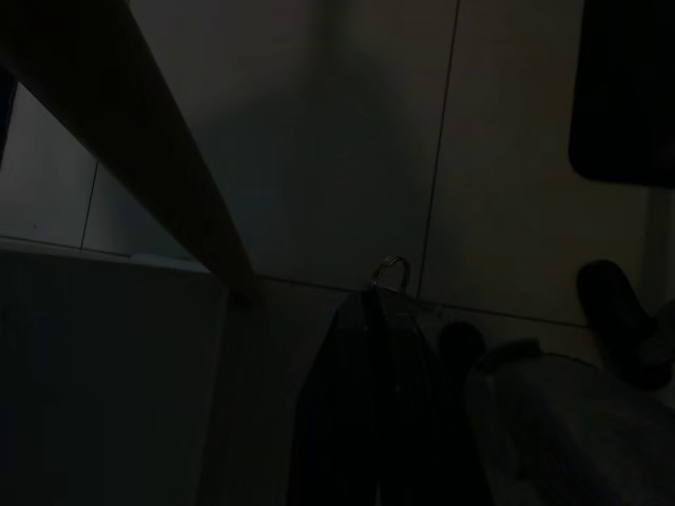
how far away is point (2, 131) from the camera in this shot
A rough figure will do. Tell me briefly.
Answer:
About 69 cm.
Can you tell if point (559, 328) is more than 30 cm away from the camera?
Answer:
yes
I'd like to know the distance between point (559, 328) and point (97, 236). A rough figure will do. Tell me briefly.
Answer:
Somewhere around 72 cm.
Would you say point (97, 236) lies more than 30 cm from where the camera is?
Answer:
yes
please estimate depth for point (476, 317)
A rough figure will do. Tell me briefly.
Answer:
Approximately 62 cm.
